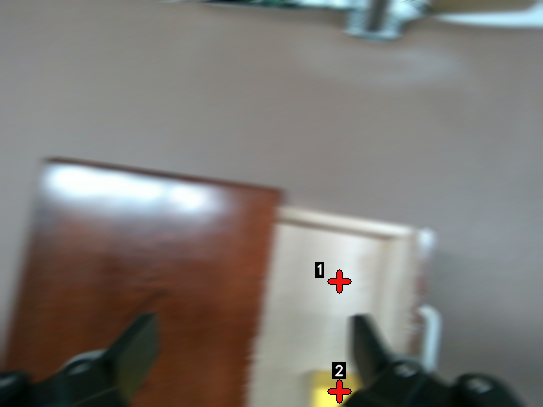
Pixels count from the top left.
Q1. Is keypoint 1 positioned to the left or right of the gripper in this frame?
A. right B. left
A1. A.

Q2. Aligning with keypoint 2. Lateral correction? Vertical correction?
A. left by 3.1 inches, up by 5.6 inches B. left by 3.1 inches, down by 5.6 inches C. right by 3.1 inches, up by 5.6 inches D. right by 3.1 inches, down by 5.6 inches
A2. D.

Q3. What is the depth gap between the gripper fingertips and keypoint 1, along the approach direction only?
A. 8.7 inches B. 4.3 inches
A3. A.

